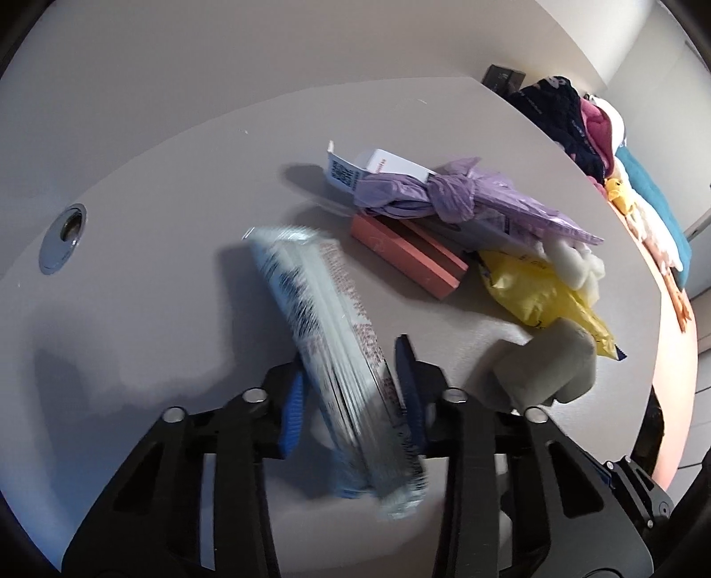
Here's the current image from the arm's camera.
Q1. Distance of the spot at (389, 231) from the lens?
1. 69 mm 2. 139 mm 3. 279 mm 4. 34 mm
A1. 2.

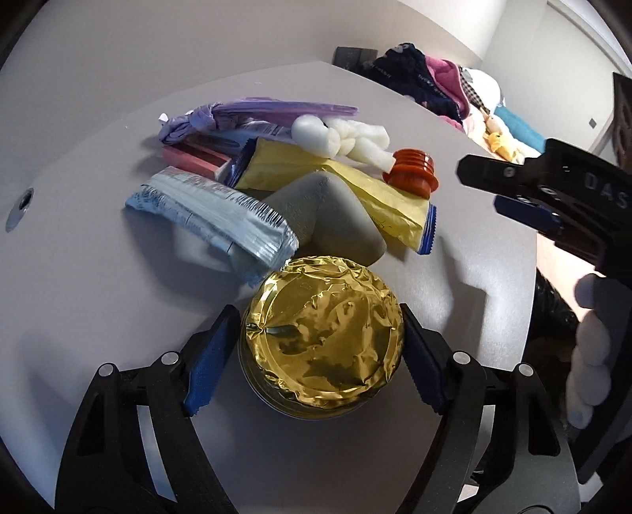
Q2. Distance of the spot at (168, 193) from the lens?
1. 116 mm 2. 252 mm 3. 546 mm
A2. 1.

